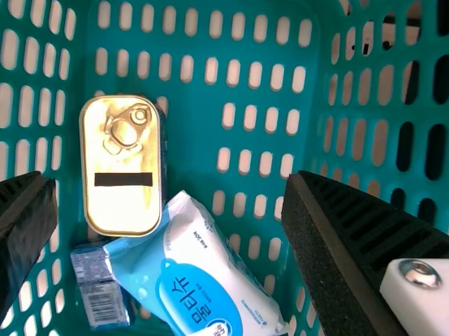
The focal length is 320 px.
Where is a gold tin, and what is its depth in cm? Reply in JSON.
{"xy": [120, 125], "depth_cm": 22.3}
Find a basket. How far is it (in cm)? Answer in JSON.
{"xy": [284, 68], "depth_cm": 26.0}
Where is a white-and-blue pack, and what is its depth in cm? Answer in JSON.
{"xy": [183, 271], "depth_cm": 23.1}
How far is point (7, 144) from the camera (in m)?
0.190
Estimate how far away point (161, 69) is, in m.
0.263
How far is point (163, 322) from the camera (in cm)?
28.8
